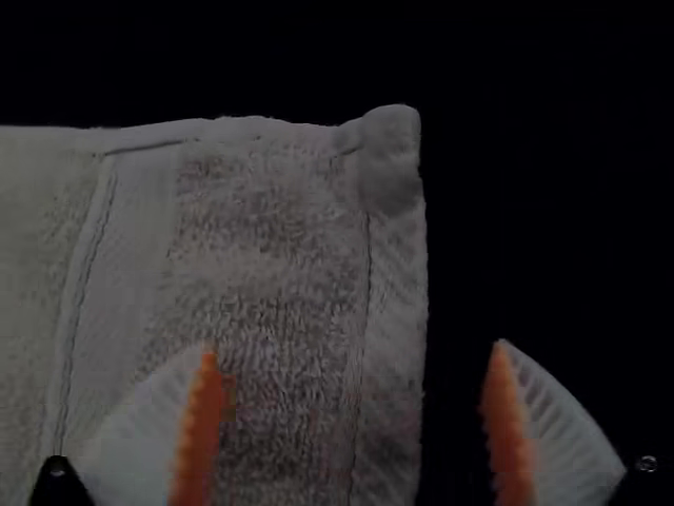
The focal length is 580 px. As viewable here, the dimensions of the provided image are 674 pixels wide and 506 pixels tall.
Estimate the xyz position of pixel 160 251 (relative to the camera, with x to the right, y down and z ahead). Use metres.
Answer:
(-0.046, -0.004, 0.139)

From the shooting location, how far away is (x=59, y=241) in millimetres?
144

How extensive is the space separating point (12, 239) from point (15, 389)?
0.045 m

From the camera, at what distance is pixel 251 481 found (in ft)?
0.385

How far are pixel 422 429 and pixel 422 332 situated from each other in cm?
2.2

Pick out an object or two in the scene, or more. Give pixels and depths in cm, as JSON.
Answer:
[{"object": "towel", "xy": [264, 274], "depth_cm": 13.3}]

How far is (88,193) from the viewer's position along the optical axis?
0.489ft

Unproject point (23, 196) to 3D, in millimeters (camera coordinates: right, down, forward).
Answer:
(-98, -21, 150)

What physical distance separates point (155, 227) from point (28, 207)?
0.047 m

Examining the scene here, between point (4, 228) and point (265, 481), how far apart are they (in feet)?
0.352

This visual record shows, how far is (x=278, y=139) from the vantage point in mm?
148

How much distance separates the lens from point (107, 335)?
5.23 inches

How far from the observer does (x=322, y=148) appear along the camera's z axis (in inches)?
5.79

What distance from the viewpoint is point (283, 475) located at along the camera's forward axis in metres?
0.117

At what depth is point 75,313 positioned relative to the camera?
0.136m
